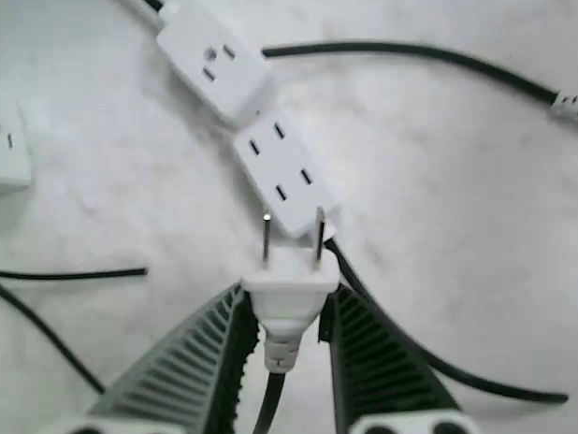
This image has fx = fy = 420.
For this image, determine the depth of the spot at pixel (515, 94).
About 7.3 inches from the camera.
What's the distance to the white rectangular socket located at (285, 173) from the camera position?
About 7.0 inches.
What depth does the camera see the spot at pixel (79, 134) at?
Looks like 7.8 inches.
What's the depth to the white plastic two-prong plug located at (288, 292)?
It's about 4.6 inches away.
